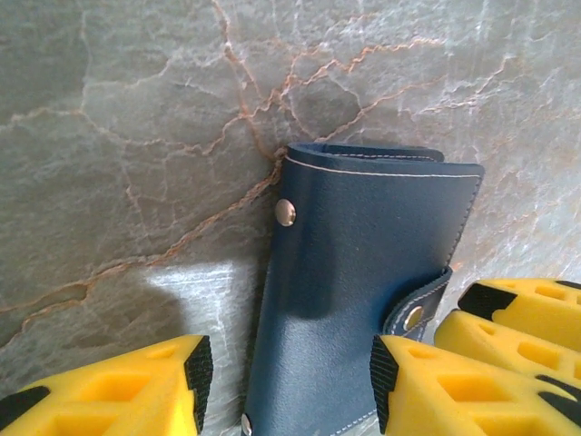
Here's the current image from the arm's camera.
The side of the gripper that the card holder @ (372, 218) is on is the right.
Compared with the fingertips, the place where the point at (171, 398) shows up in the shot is lower.
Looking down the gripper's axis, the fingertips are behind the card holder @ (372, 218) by 1.6 centimeters.
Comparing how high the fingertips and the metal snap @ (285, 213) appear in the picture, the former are lower.
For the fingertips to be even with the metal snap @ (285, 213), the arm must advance 1.0 centimeters.
